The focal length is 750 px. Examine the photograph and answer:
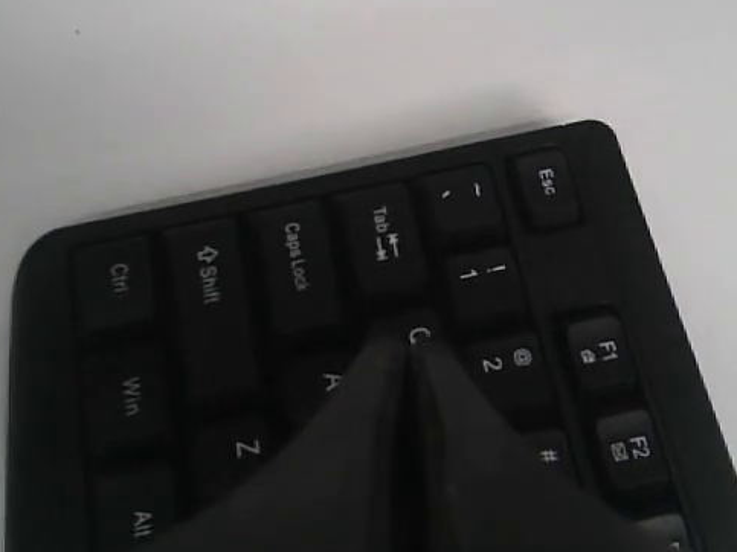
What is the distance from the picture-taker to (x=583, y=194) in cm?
16.2

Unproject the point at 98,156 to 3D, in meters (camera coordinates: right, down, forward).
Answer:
(-0.067, -0.030, 0.190)

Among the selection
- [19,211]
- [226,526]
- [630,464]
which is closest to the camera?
[226,526]

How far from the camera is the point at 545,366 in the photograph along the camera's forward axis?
15.2 cm

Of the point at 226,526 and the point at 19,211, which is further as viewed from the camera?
the point at 19,211

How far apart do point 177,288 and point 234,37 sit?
0.077 metres

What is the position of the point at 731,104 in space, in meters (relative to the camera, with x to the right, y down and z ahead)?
(0.093, -0.044, 0.189)

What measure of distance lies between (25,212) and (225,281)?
62mm

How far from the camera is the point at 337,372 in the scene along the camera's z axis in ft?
0.502

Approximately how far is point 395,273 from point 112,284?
0.195 feet

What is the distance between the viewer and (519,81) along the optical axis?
7.57 inches

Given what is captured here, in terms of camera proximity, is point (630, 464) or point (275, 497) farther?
point (630, 464)

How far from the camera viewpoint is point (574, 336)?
152 mm

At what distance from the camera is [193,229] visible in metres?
0.163

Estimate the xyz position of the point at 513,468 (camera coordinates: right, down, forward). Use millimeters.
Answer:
(15, 20, 78)

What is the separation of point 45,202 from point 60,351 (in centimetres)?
4.5

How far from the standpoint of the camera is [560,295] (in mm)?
157

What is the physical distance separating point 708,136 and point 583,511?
146 mm

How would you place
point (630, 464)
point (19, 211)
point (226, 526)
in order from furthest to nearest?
point (19, 211) → point (630, 464) → point (226, 526)

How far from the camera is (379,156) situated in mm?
188

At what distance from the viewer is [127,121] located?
0.192 m
